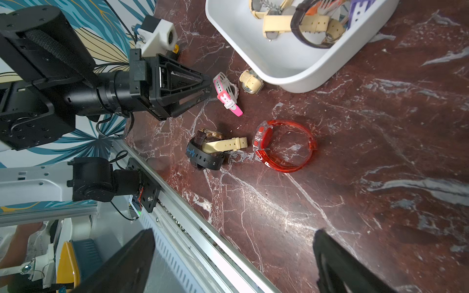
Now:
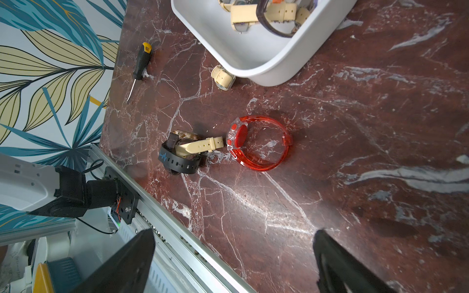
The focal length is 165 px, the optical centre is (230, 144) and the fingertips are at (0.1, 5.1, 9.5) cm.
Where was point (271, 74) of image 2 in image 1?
[301, 83]
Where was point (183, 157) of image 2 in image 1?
[209, 154]
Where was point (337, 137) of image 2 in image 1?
[363, 146]
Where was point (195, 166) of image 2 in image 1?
[220, 163]
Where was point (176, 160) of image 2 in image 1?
[204, 157]
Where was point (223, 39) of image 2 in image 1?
[252, 45]
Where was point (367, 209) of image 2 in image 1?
[389, 216]
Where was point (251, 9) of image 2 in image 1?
[284, 20]
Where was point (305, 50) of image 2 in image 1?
[336, 62]
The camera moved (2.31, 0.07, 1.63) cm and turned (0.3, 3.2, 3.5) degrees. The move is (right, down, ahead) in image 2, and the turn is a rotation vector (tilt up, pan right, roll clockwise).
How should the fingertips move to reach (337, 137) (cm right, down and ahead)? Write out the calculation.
Same point in image 1: (363, 146)
Lens distortion: small
With the camera's turn undone = (363, 146) rotated by (-0.3, -3.2, -3.5) degrees = (348, 139)
Parallax in x = 348 - 337 = 11 px
Pixels from centre = 348 - 230 = 118 px
Depth = (focal length × move right - pixels from centre × move ahead) / parallax = (165 × 2.31 - 118 × 1.63) / 11 = (381.15 - 192.34) / 11 = 188.81 / 11 = 17.2 cm
Right of the camera ≈ 11.3 cm
Down from the camera ≈ -0.6 cm
Offset = (right, down, depth) - fingertips = (11.3, -0.6, 17.2) - (0.1, 5.1, 9.5) = (11.2, -5.7, 7.7) cm
Would the fingertips close on that exact spot? no
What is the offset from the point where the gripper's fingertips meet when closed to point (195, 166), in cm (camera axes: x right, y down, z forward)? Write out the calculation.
Same point in image 1: (220, 163)
Lens distortion: small
With the camera's turn undone = (220, 163) rotated by (-0.3, -3.2, -3.5) degrees = (212, 165)
Parallax in x = 212 - 195 = 17 px
Pixels from centre = 212 - 230 = -18 px
Depth = (focal length × move right - pixels from centre × move ahead) / parallax = (165 × 2.31 - (-18) × 1.63) / 17 = (381.15 - (-29.34)) / 17 = 410.49 / 17 = 24.1 cm
Right of the camera ≈ -5.1 cm
Down from the camera ≈ 3.0 cm
Offset = (right, down, depth) - fingertips = (-5.1, 3.0, 24.1) - (0.1, 5.1, 9.5) = (-5.2, -2.1, 14.6) cm
Would the fingertips close on that exact spot? no
